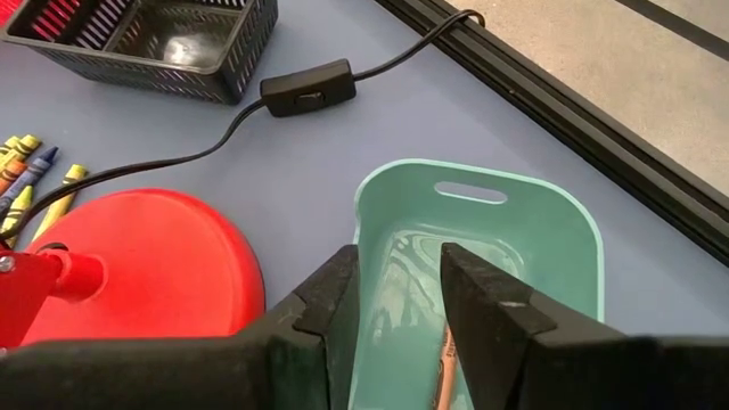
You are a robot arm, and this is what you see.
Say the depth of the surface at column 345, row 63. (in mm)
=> The camera is 235 millimetres from the surface at column 345, row 63.
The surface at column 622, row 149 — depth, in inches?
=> It's about 8.2 inches away.
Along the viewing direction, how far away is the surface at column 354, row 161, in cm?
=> Estimated at 24.2 centimetres.
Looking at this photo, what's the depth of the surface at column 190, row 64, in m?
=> About 0.281 metres from the camera.
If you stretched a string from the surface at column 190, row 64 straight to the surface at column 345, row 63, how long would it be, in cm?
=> Somewhere around 13.0 centimetres.
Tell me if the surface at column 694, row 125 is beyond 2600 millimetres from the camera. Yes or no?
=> No.
